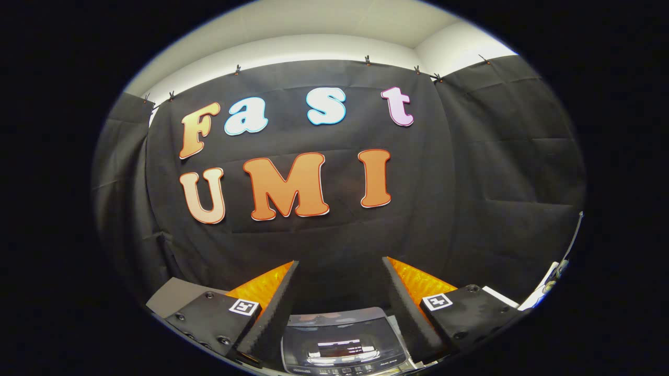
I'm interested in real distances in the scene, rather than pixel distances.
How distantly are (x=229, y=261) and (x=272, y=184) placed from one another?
57.5 centimetres

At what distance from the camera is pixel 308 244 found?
2.607 feet

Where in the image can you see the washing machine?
[342, 347]

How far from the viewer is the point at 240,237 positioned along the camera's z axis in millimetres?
722

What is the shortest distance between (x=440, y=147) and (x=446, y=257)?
3.097 ft

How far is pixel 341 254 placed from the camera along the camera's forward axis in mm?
828

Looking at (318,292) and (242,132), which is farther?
(318,292)

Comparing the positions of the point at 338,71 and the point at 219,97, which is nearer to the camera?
the point at 219,97

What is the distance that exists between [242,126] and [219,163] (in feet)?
0.799

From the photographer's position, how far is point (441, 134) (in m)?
0.921

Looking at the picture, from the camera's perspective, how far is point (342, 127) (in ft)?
2.604

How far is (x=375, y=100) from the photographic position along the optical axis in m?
0.817

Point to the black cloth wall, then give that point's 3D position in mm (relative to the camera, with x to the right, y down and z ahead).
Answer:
[470,182], at (868, -67, 865)

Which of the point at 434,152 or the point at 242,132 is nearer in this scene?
the point at 242,132

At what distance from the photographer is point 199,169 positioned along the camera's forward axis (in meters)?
0.637

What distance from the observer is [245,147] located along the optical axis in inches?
27.37

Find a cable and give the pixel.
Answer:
(576, 231)

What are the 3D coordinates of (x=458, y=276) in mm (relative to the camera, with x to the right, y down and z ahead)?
(931, 762, 883)

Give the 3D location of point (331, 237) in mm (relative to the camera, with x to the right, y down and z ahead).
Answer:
(-41, 268, 817)

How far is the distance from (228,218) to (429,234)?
118.8 centimetres
